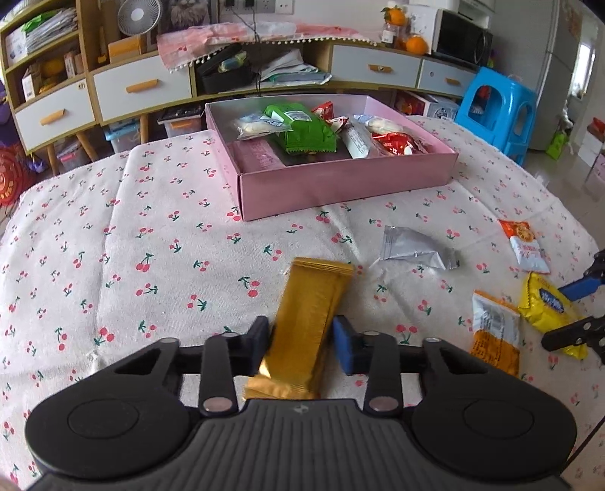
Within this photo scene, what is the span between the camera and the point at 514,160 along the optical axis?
1.10 metres

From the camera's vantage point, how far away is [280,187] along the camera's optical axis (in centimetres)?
21.6

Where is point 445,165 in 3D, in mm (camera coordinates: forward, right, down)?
(278, 166, -104)

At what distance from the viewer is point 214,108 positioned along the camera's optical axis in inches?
12.28

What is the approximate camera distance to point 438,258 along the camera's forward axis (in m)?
0.20

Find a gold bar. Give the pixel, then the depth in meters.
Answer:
[310, 310], 0.149 meters

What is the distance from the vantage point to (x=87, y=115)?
72.1 cm

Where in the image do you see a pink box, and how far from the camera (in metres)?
(340, 189), 0.244 metres

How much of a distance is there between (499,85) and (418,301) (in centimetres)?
136.6

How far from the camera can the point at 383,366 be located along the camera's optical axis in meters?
0.08

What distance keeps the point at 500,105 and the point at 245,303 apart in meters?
1.69

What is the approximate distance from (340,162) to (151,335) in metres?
0.19

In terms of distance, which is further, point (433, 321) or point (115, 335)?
point (433, 321)

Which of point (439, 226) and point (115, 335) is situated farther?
point (439, 226)

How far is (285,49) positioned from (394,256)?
1.13 meters

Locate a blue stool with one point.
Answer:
[495,110]

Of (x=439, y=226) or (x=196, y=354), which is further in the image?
(x=439, y=226)

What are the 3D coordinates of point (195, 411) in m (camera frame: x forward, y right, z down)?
(0.057, -0.025, 0.037)

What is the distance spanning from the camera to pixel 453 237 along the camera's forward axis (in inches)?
9.38

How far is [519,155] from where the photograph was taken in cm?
108.8
